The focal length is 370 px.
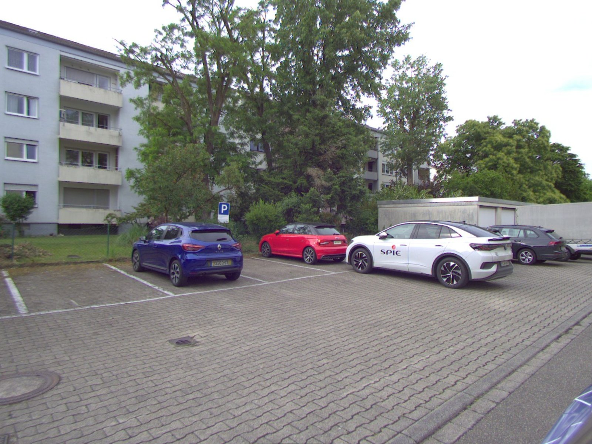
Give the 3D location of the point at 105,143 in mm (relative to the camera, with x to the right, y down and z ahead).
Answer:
(-13585, -5396, 25987)

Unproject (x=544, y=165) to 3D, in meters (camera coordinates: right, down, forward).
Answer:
(27.66, -6.05, 41.26)

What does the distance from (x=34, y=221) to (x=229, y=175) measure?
16596mm

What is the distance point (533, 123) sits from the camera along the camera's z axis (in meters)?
40.5

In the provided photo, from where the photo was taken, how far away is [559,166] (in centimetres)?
4170

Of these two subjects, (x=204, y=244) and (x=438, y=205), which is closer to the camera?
(x=204, y=244)

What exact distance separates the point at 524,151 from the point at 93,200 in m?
41.6

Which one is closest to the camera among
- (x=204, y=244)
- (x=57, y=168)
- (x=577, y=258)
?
(x=204, y=244)

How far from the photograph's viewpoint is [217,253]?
8660 mm

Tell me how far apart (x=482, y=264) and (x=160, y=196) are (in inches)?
405

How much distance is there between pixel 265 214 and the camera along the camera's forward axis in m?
16.6

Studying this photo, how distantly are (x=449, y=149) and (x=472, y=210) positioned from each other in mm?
30126

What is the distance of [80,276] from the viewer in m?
9.32

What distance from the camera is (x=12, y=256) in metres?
10.9

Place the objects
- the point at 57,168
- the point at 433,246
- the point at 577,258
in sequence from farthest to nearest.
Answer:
the point at 57,168, the point at 577,258, the point at 433,246

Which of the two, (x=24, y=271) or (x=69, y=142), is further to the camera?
(x=69, y=142)

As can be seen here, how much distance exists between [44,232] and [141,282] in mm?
20008

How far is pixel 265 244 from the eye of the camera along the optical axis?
14.6 metres

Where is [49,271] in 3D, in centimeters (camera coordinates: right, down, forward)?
(-672, 130, 992)

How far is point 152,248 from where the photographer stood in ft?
31.4

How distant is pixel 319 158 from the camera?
61.3 ft

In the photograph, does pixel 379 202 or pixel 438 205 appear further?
pixel 379 202

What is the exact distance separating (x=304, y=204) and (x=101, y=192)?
1821cm
